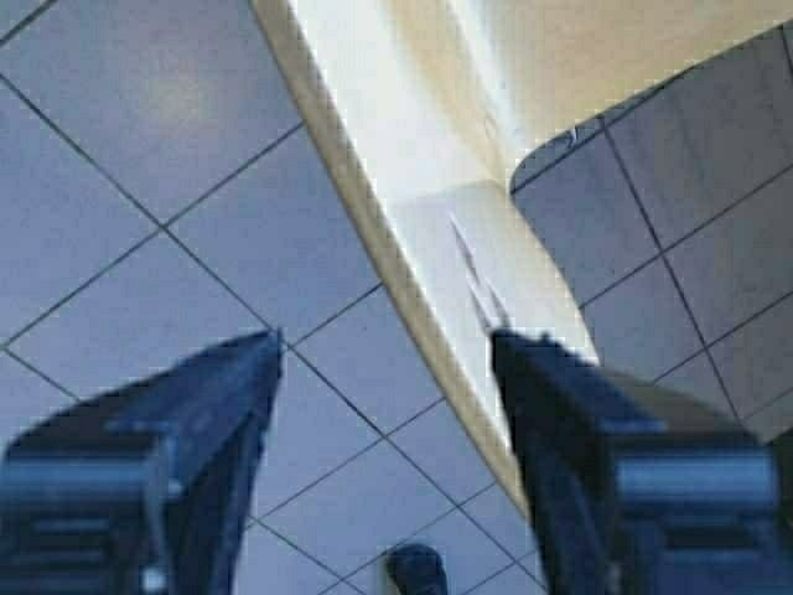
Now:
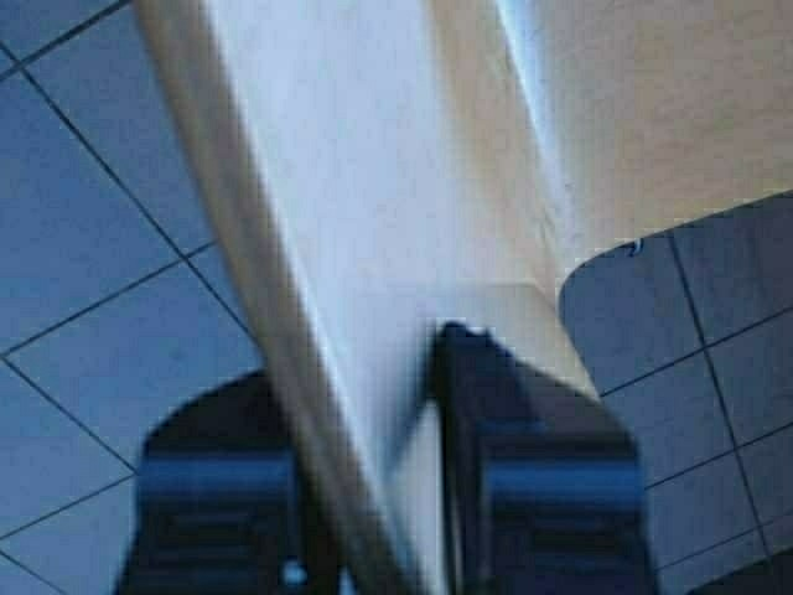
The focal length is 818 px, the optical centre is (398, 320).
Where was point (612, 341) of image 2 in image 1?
[576, 257]
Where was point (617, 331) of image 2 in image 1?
[580, 247]
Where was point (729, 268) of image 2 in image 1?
[674, 173]
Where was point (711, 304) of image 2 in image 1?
[663, 210]
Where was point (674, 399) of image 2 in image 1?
[642, 306]
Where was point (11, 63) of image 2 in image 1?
out of view
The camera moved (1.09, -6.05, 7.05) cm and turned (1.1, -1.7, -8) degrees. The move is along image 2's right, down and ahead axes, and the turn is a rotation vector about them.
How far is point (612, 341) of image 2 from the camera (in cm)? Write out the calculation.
In image 1: (576, 257)
Lens distortion: small
Without the rotation = (576, 257) rotated by (-1.1, 1.7, 8) degrees = (607, 300)
Disparity in y = 300 - 341 = -41 px
Pixels from centre = 300 - 320 = -20 px
Depth = (focal length * move down - pixels from centre * move ahead) / disparity = (818 * (-6.05) - (-20) * 7.05) / (-41) = (-4948.9 - (-141)) / (-41) = -4807.9 / (-41) = 117.3 cm
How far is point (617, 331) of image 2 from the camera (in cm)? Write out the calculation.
In image 1: (580, 247)
Lens distortion: small
Without the rotation = (580, 247) rotated by (-1.1, 1.7, 8) degrees = (613, 290)
Disparity in y = 290 - 331 = -41 px
Pixels from centre = 290 - 320 = -30 px
Depth = (focal length * move down - pixels from centre * move ahead) / disparity = (818 * (-6.05) - (-30) * 7.05) / (-41) = (-4948.9 - (-211.5)) / (-41) = -4737.4 / (-41) = 115.5 cm
